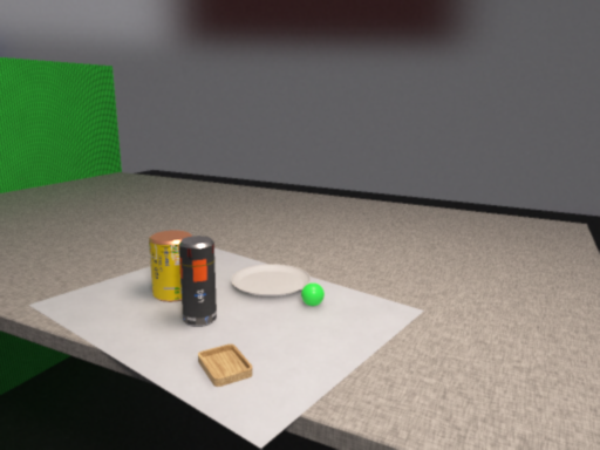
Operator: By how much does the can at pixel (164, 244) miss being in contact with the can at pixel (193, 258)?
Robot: 2.2 in.
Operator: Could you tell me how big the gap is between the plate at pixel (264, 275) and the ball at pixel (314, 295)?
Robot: 0.9 in.
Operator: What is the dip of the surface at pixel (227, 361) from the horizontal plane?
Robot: 0°.
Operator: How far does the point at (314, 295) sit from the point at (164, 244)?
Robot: 10.4 in.
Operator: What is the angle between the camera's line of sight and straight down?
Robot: 74°.
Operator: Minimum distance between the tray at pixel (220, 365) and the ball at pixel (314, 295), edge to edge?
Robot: 6.8 in.
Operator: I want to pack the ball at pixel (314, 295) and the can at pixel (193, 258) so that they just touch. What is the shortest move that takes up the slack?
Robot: 5.7 in.
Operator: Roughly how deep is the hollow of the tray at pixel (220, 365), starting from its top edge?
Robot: 0.3 in.
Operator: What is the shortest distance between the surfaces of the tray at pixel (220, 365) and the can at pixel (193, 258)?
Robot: 3.2 in.
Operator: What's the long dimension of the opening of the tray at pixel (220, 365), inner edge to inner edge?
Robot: 2.6 in.
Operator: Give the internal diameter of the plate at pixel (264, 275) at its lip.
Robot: 5.8 in.
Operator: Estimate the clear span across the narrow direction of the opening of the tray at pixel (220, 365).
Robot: 1.8 in.
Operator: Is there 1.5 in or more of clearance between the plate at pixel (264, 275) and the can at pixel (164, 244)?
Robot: Yes.
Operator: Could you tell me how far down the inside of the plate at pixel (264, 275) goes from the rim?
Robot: 0.4 in.
